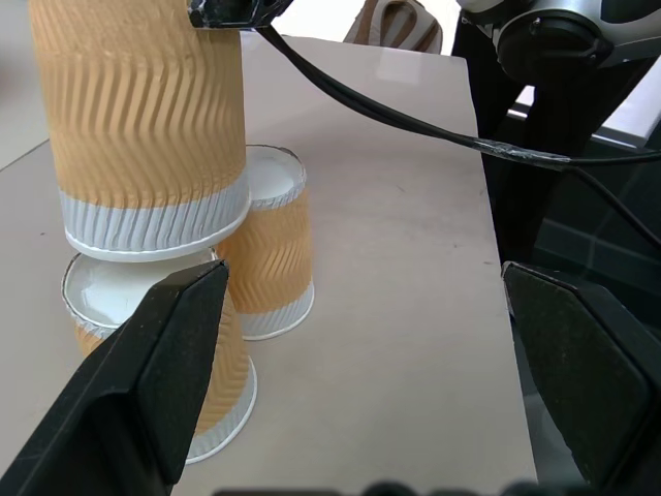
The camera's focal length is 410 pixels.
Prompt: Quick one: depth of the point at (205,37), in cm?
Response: The depth is 11.4 cm.

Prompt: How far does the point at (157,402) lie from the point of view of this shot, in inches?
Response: Depth: 2.5 in.

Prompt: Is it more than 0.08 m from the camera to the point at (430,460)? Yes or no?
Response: Yes.

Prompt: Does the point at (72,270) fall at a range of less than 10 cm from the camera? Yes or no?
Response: No.

